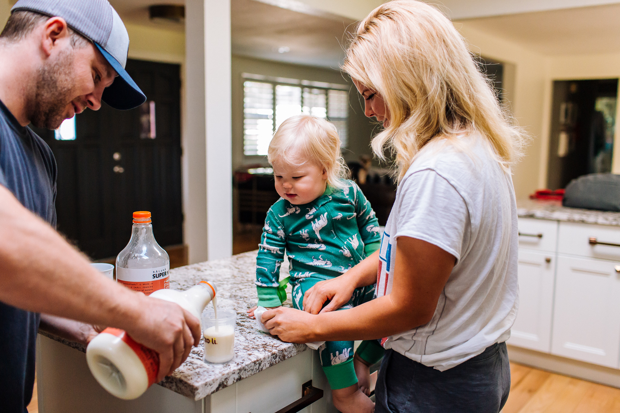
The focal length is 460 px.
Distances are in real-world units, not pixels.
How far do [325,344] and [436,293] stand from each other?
1.15 feet

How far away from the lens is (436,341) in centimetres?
80

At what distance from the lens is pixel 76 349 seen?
103 cm

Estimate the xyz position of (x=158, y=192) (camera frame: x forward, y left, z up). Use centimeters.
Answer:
(568, 188, 17)

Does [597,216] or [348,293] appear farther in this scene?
[597,216]

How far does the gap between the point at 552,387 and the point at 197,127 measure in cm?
245

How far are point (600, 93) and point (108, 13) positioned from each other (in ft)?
23.1

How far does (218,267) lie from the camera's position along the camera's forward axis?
1492 mm

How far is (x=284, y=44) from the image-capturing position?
6590 millimetres

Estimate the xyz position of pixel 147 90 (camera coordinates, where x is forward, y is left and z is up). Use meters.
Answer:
(5.45, 1.94, 1.39)

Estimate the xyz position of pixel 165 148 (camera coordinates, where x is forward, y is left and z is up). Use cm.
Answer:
(570, 181, 73)

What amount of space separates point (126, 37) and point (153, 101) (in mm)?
5016

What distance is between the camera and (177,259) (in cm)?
527

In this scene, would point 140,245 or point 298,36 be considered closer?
point 140,245

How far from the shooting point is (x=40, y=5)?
2.31 ft

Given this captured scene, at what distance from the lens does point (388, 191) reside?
4555 millimetres

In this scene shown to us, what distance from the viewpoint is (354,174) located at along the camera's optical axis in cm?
633

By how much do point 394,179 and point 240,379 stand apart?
0.48m

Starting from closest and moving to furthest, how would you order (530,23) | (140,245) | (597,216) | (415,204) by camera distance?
(415,204) < (140,245) < (597,216) < (530,23)

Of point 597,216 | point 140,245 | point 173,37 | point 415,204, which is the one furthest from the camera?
point 173,37

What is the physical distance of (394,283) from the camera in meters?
0.77

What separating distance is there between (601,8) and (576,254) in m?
2.27
